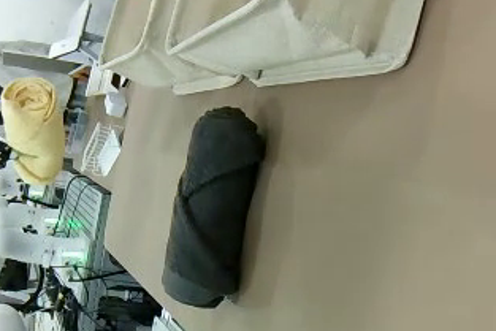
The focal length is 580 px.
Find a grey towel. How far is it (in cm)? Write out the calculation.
Pixel: (211, 208)
Opposite edges: (195, 305), (232, 108)
Span in the image = √((232 - 195)² + (305 - 108)²) = 200 px
Actual span ≈ 21.0 cm
Depth = focal length · actual span / span in the image = 580 · 21.0 / 200 = 60.9 cm
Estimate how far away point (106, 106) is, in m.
2.184
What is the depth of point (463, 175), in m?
0.371
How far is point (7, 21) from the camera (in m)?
4.249
